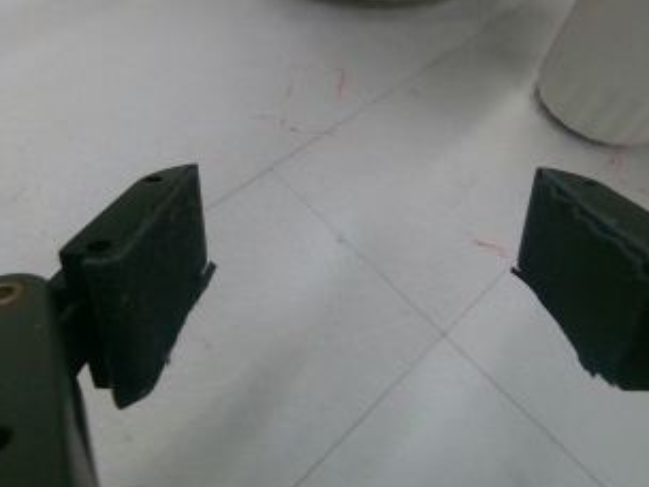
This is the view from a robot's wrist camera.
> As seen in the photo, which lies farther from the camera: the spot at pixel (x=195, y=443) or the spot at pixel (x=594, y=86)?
the spot at pixel (x=594, y=86)
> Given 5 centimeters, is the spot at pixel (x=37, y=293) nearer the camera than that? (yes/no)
no
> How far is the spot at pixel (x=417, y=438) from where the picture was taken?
13.9 centimeters
